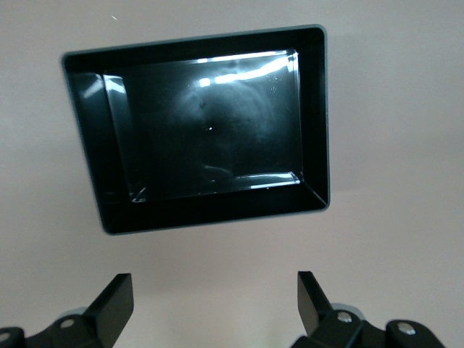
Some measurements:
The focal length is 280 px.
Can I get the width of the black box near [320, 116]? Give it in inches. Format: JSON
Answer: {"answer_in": 12.9}
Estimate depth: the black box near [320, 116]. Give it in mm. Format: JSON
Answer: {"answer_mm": 382}
